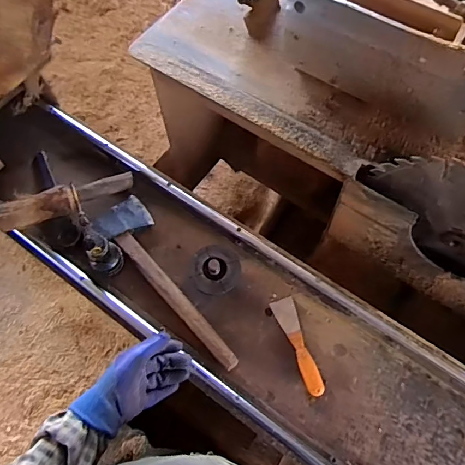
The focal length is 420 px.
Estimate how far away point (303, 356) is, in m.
0.830
